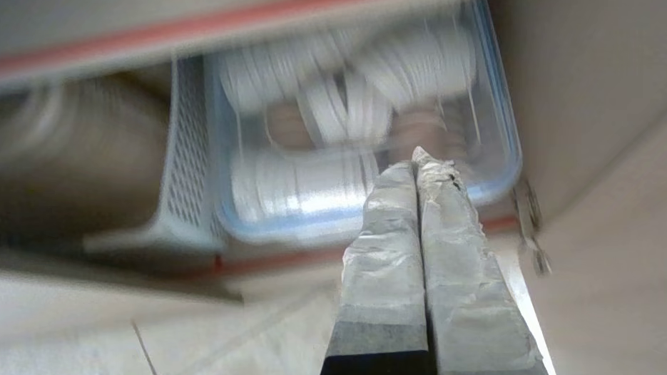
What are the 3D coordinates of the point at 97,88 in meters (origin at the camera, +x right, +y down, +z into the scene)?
(-0.236, -0.100, 0.487)

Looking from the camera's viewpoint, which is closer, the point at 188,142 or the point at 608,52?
the point at 608,52

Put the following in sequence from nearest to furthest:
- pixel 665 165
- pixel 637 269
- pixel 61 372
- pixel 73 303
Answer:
pixel 665 165, pixel 637 269, pixel 73 303, pixel 61 372

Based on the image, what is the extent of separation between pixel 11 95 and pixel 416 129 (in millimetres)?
393

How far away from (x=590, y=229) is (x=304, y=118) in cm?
30.9

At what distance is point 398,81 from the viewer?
499mm

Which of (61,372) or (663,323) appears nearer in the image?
(663,323)

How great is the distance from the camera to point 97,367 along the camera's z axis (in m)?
0.792

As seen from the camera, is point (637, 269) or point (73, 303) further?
point (73, 303)

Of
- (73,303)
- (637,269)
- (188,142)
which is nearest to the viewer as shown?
(637,269)

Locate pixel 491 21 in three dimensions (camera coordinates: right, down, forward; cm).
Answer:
(17.2, -18.1, 48.7)

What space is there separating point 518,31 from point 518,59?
3.0 centimetres

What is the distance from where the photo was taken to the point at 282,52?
21.23 inches

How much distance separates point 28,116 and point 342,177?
0.280m

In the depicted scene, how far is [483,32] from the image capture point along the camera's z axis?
482mm

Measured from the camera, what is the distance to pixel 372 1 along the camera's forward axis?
287 mm

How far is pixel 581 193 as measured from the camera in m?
0.368

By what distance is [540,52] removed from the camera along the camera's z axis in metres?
0.402

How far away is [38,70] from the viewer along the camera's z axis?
1.051 ft

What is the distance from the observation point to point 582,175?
14.08 inches

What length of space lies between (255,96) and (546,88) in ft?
1.055

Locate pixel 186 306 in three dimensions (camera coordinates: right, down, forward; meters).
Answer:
(-0.199, 0.163, 0.645)

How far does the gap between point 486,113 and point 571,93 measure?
127mm
